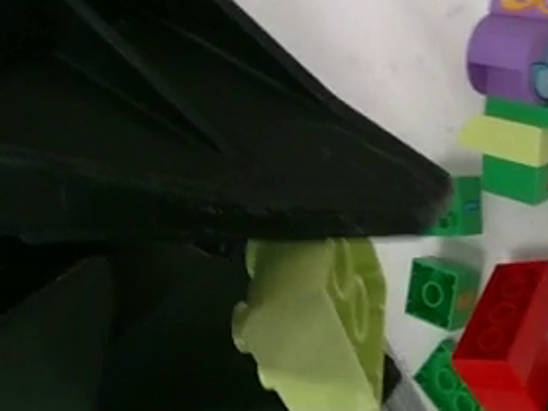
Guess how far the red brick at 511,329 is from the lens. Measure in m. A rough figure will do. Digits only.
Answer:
0.35
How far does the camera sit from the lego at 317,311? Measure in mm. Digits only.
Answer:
140
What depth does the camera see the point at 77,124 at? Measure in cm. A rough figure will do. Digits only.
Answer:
13
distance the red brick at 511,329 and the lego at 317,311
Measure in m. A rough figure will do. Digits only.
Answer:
0.23
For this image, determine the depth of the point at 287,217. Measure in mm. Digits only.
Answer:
124
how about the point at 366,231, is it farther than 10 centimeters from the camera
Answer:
Yes
